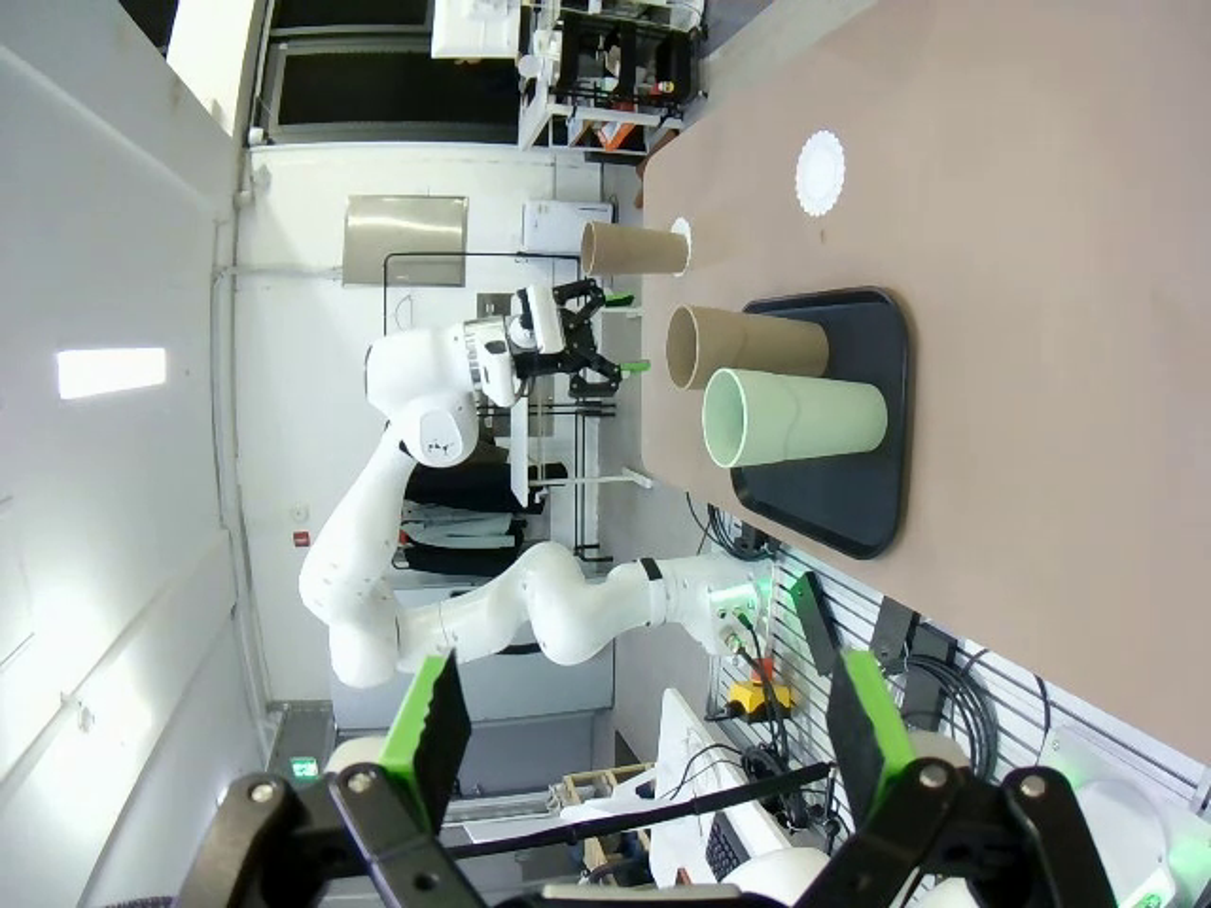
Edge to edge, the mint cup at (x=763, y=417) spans 7.2 centimetres.
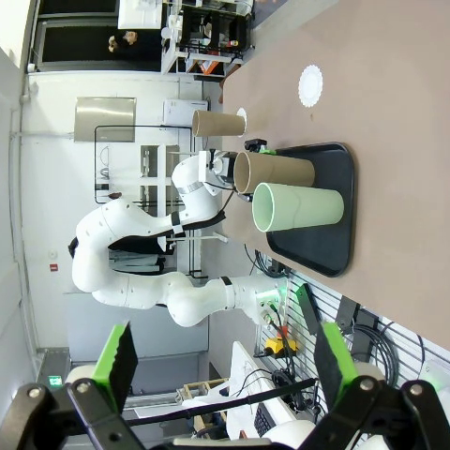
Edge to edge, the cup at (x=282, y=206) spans 7.2 centimetres.
